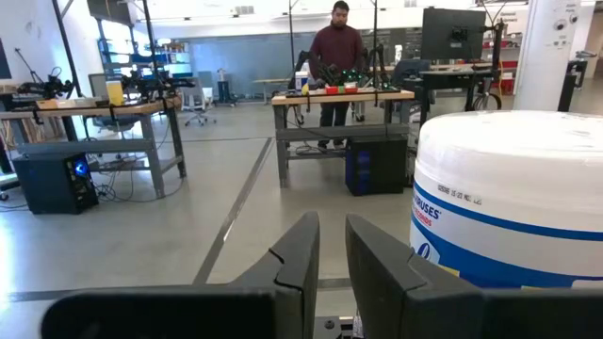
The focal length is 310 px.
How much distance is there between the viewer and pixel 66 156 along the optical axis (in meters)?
2.290

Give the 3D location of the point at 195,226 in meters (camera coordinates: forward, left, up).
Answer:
(2.087, 0.743, -0.366)

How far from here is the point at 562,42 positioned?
2.950 m

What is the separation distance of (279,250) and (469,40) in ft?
11.411

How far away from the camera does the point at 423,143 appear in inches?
6.22

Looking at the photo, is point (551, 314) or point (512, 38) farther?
point (512, 38)

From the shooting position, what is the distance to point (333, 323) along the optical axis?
31.1cm

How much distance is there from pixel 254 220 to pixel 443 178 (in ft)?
6.700

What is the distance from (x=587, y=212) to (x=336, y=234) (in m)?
1.863

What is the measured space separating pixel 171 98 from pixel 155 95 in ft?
0.786

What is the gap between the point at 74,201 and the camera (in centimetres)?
234.0

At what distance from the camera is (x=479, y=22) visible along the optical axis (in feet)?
9.414

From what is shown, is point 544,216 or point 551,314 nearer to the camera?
point 551,314

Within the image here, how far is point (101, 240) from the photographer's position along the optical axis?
6.474ft

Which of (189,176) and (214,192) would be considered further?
(189,176)

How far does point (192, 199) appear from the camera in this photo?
8.217ft

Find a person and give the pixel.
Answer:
(336,52)

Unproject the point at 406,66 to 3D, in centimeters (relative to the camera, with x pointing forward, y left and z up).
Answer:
(317.1, -107.0, 111.4)
